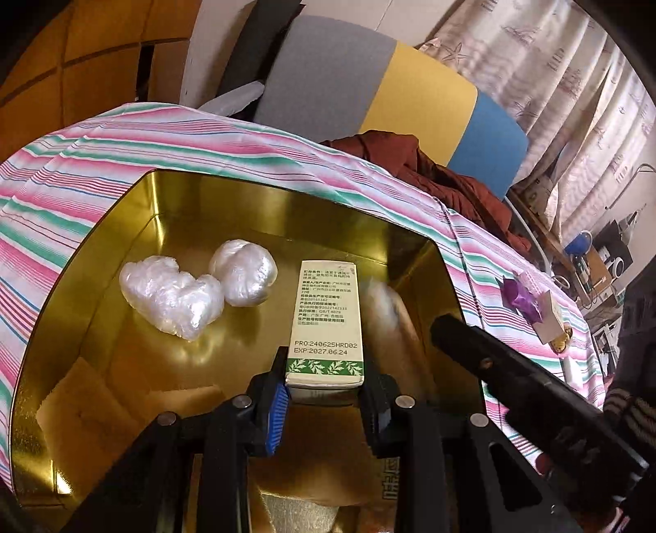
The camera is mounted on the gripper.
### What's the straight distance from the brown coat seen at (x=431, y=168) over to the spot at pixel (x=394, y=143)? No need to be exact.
119 millimeters

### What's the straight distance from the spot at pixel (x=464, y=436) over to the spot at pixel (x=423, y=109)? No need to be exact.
982 millimeters

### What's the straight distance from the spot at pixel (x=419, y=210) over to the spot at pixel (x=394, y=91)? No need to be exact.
643 millimeters

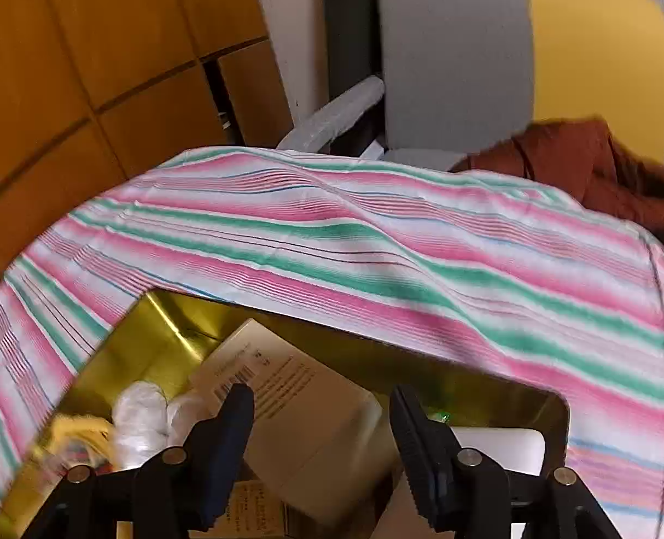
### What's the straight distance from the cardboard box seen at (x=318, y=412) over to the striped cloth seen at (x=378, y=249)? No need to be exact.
151 millimeters

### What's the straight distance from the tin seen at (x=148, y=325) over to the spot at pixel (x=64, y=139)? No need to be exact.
618 millimeters

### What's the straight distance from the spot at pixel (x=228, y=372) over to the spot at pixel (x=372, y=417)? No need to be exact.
70 millimeters

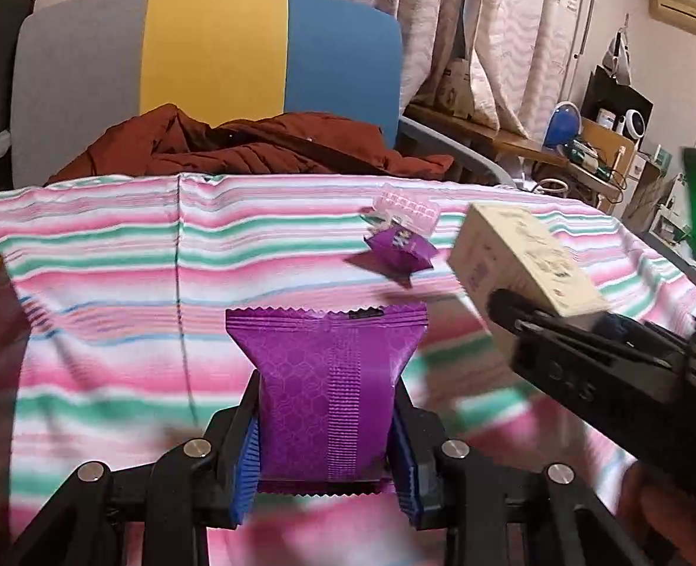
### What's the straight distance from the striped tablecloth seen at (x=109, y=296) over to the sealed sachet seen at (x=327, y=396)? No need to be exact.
182 millimeters

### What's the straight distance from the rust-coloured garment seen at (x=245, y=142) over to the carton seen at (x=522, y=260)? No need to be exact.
469 millimeters

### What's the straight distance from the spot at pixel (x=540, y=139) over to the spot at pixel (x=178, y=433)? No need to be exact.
1971 millimeters

